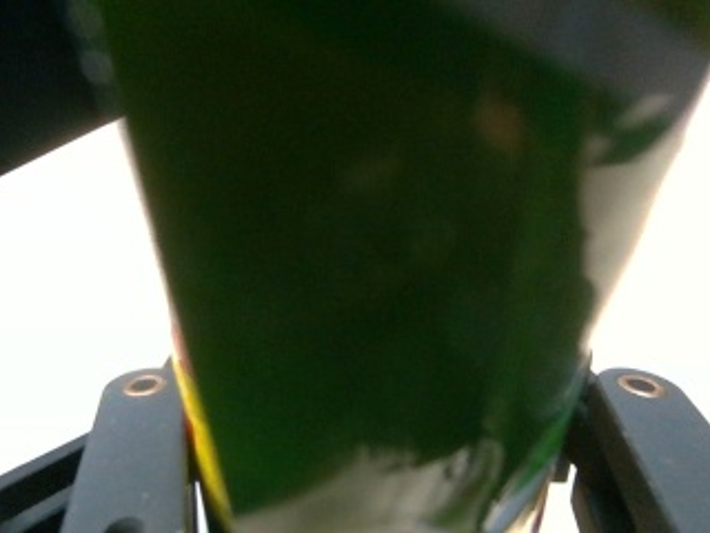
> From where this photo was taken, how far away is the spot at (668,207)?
Depth: 25.4 centimetres.
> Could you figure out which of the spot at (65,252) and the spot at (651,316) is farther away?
The spot at (65,252) is deeper.
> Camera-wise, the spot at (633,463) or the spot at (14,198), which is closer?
The spot at (633,463) is the nearer one.
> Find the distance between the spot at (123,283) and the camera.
Maybe 28.1 centimetres.
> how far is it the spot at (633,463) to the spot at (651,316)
Approximately 15.7 centimetres.
